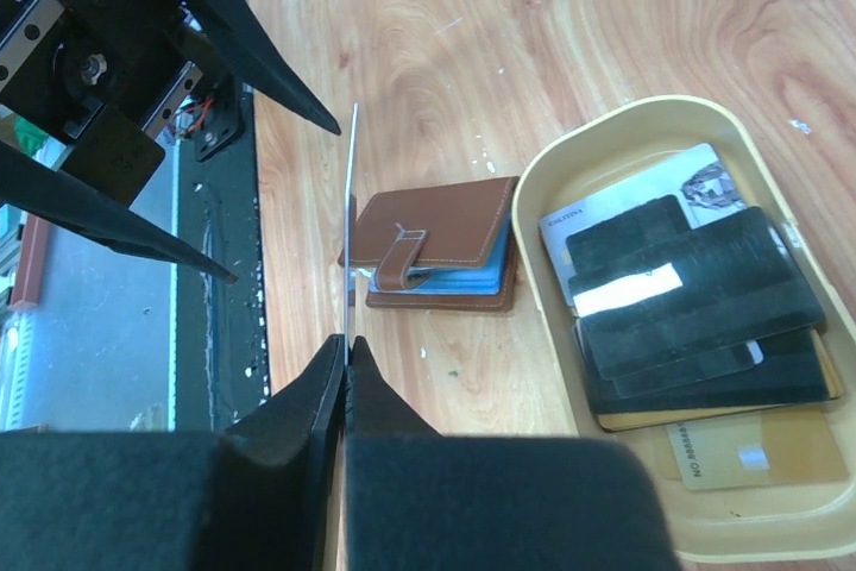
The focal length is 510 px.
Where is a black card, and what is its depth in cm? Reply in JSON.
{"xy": [706, 292], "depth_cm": 22.1}
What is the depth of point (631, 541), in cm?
2.9
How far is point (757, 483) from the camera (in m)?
0.20
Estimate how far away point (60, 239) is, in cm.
74.1
